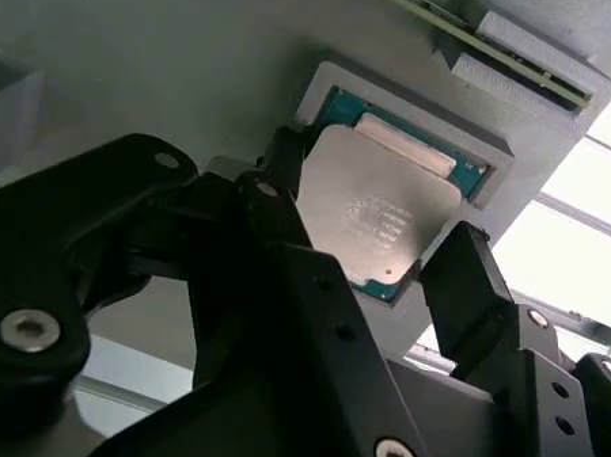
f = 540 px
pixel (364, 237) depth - 0.15 metres
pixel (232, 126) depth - 0.16 metres
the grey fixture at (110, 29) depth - 0.14 metres
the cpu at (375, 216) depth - 0.15 metres
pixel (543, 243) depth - 0.17 metres
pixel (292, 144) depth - 0.14 metres
